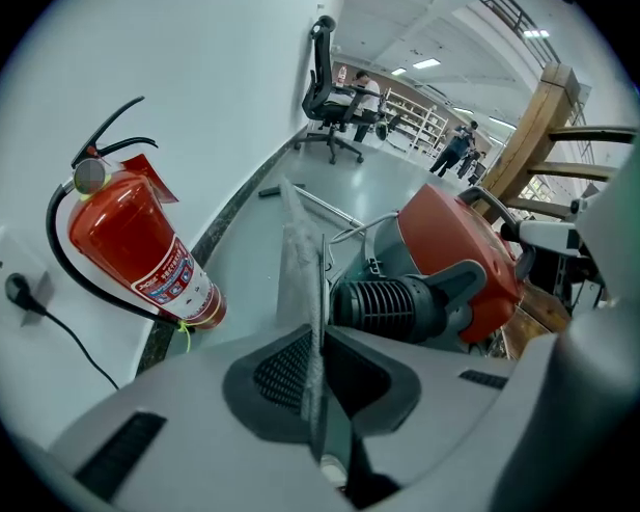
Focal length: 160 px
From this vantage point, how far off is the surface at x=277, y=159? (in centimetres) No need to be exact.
100 cm

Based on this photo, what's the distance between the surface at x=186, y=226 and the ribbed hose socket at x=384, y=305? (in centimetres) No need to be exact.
50 cm

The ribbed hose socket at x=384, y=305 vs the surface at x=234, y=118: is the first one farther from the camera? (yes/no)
no

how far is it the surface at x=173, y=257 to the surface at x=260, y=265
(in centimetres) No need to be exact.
34 cm

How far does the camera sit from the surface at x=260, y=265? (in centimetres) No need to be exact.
52 cm

